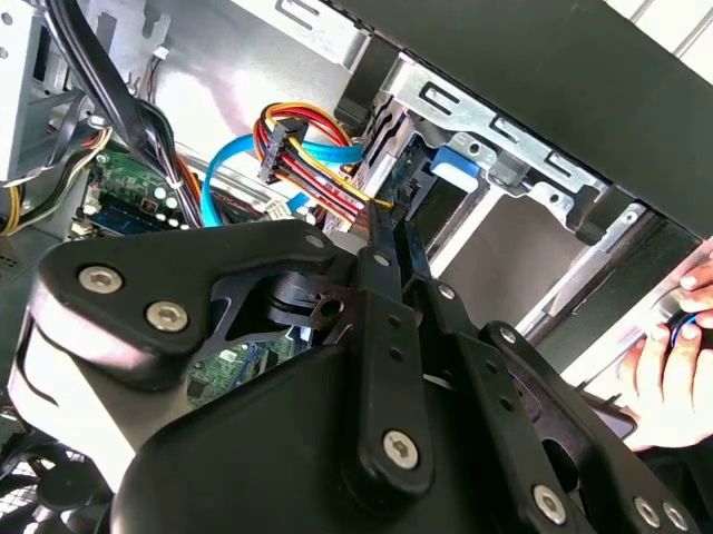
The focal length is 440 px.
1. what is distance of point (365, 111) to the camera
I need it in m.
Roughly 0.132 metres.
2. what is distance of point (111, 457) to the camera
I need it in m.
Roughly 0.065 metres.
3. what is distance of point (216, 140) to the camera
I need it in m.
Roughly 0.306 metres.
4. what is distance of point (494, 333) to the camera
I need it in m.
Roughly 0.114 metres.
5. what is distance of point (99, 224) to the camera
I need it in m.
Roughly 0.289 metres.
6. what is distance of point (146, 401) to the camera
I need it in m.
Roughly 0.068 metres.
